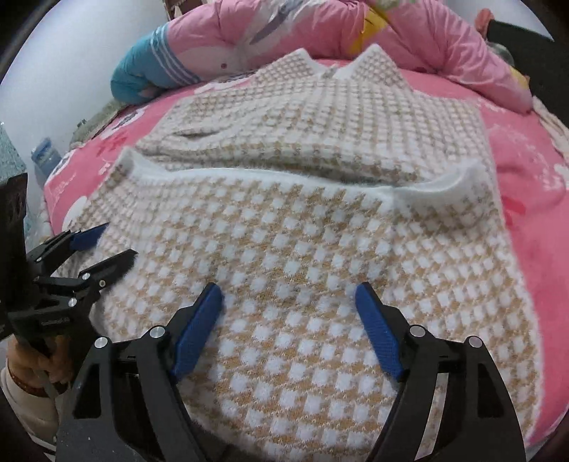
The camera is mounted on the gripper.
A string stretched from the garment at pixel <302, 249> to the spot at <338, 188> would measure 0.04 meters.
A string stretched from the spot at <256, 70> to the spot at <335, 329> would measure 0.68 meters.
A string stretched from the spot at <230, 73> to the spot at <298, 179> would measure 0.66 meters.
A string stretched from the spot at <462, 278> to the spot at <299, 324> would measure 0.09 meters.
